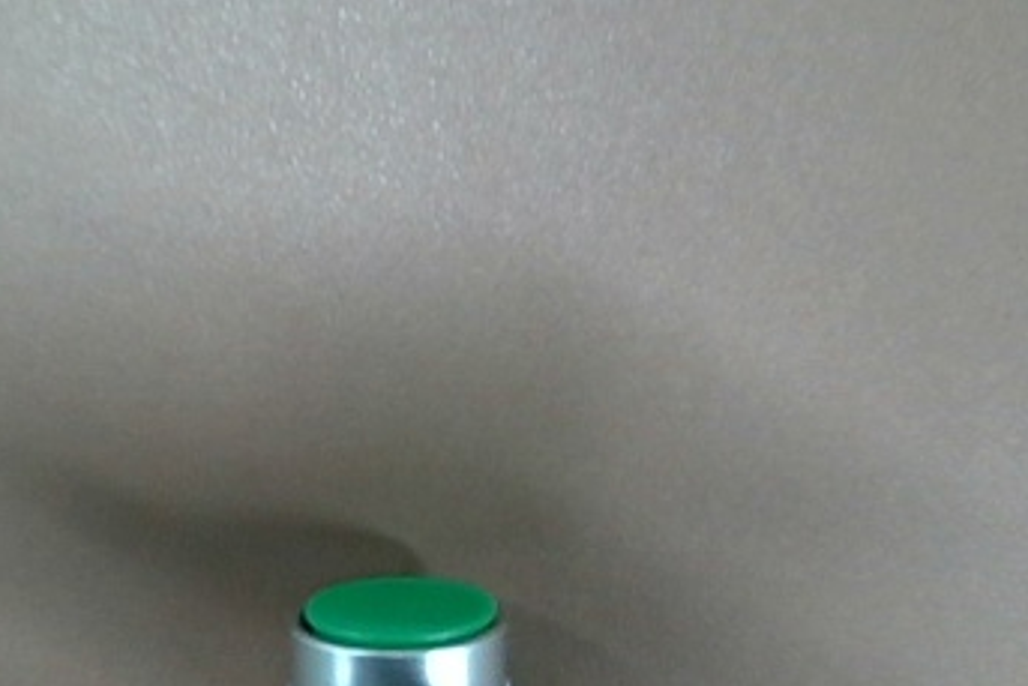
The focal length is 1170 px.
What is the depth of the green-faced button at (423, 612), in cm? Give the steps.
Physical size ≈ 2.3 cm
Edge pixels: (304, 612), (499, 612)
Apparent size = 499 - 304 = 195 px
Depth = focal length · physical size / apparent size = 1170 · 2.3 / 195 = 13.8 cm
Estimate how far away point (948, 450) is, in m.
0.159
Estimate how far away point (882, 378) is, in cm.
15.6
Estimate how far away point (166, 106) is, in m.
0.141
